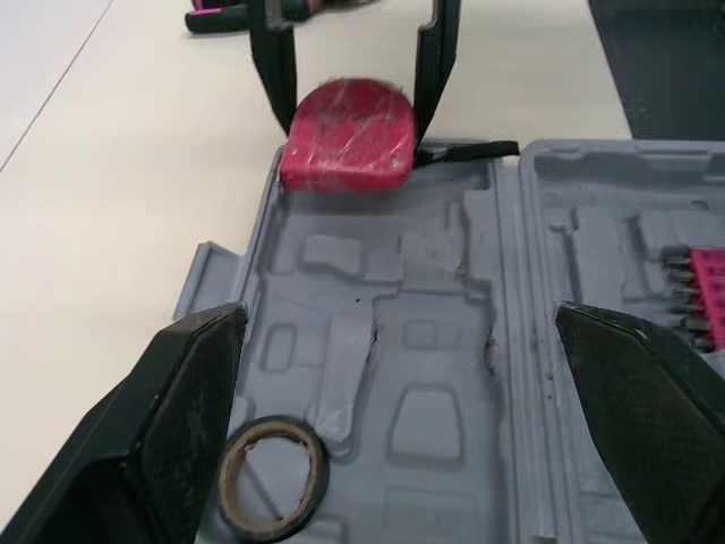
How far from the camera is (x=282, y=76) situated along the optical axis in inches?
7.80

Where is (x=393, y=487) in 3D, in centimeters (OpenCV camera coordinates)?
(1.0, 7.8, 16.1)

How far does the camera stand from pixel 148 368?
66mm

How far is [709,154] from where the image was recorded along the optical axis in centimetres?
21.9

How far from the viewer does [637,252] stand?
20.1 cm

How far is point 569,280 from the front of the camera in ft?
0.634

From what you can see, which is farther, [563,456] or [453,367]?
[453,367]

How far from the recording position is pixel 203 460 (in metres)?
0.072

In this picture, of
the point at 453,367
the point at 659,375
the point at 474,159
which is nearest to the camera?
the point at 659,375

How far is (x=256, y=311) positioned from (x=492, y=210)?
12.0cm

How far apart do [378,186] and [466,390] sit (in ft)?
0.303

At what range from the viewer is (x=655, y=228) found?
0.202 m

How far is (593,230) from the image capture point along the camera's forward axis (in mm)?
203

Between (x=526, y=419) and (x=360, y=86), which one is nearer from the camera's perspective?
(x=526, y=419)

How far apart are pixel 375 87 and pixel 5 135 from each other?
274mm

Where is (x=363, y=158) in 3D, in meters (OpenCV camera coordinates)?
(-0.001, -0.050, 0.192)

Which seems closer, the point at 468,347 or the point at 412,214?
the point at 468,347

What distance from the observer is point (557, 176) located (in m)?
0.227

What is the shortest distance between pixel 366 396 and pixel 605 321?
0.115 meters

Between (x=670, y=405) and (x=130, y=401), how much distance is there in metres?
0.076

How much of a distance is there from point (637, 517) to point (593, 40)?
0.312 meters

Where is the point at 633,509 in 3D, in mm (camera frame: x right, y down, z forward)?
(44, 39, 72)

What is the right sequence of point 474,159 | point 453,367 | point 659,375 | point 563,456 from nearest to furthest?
1. point 659,375
2. point 563,456
3. point 453,367
4. point 474,159
